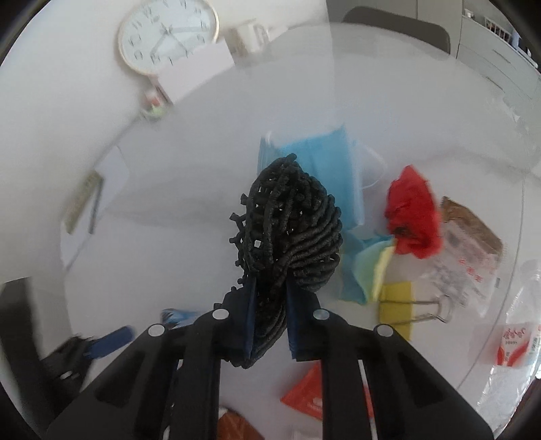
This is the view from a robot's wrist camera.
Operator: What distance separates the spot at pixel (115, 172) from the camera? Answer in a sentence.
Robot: It's about 351 millimetres away.
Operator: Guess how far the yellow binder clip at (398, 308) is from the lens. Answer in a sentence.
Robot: That's 140 millimetres.
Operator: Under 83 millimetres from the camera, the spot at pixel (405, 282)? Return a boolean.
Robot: false
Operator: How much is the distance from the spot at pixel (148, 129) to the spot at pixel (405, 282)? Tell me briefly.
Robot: roughly 532 millimetres
